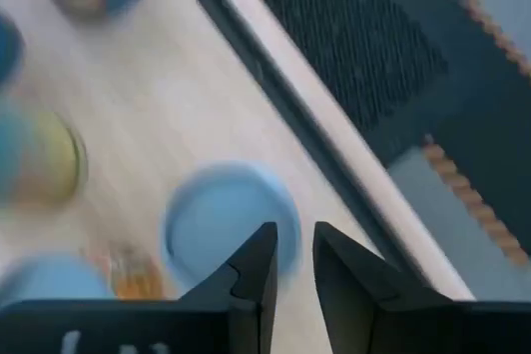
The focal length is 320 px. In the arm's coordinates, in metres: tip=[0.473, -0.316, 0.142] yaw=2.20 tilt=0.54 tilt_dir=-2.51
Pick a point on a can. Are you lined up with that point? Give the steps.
Can: at (14, 154)
Going straight down, the gripper lands at: (283, 240)
Offset right in the picture ≈ -0.126 m
Offset up in the picture ≈ 0.037 m
Picture right, in the arm's axes = (cos(yaw), sin(yaw)) = (cos(2.20), sin(2.20)) = (-0.589, 0.808)
Picture up, in the arm's axes = (-sin(yaw), cos(yaw)) = (-0.808, -0.589)
Move = offset right × picture right + offset up × picture up = -0.126 × (-0.589, 0.808) + 0.037 × (-0.808, -0.589) = (0.044, -0.124) m
New position = tip + move = (0.473, -0.316) + (0.044, -0.124) = (0.517, -0.440) m
Length of the move = √(0.044² + (-0.124)²) = 0.132 m
Lined up (within 0.02 m)? 0.132 ≥ 0.02, so no
